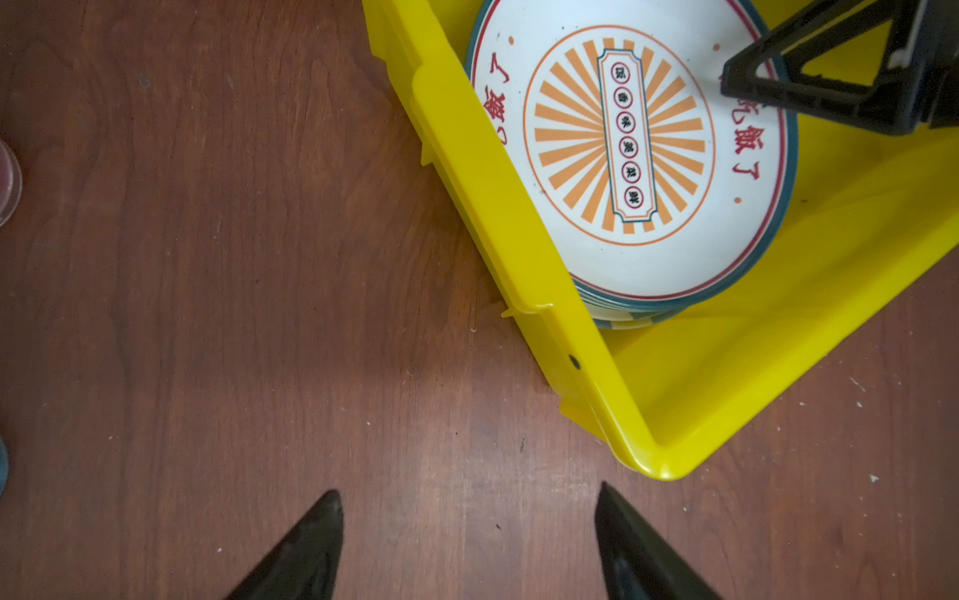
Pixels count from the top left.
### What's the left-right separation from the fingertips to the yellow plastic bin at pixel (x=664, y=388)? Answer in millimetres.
right by 94 millimetres

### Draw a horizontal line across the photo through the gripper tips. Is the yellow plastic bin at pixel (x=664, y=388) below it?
no

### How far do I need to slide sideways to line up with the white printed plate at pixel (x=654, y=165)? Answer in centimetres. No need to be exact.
right by 11 centimetres

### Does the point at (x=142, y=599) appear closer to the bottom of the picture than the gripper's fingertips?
yes

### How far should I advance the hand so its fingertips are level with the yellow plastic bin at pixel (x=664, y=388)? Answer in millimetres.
66 millimetres

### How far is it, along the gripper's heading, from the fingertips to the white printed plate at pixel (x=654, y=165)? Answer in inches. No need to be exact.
6 inches

